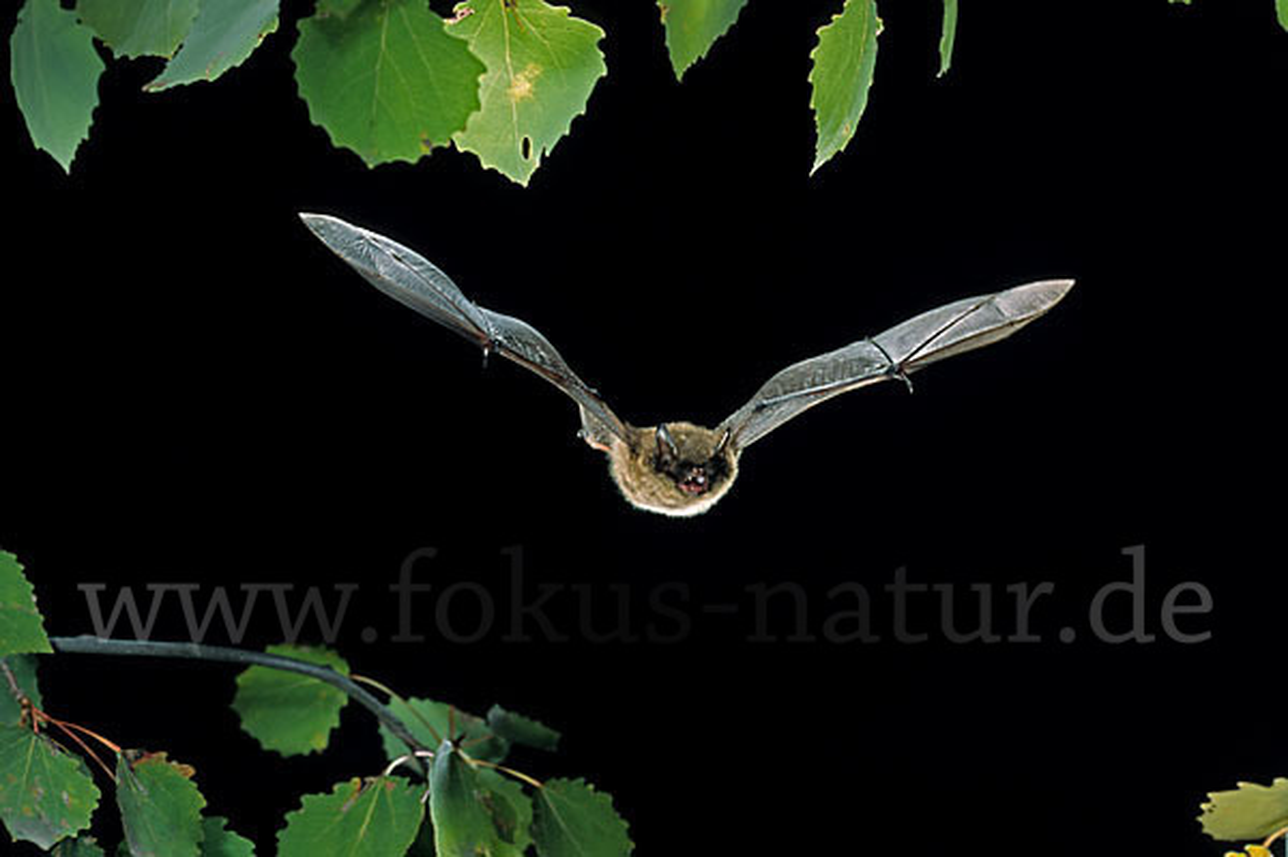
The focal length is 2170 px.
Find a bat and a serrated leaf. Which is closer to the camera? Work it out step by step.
Bat: pixel (688, 447), depth ~ 56.9 cm
Serrated leaf: pixel (441, 727), depth ~ 71.4 cm
Depths: 56.9 < 71.4
Closer: bat
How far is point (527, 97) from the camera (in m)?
0.493
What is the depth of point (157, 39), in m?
0.440
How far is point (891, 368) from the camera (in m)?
0.562
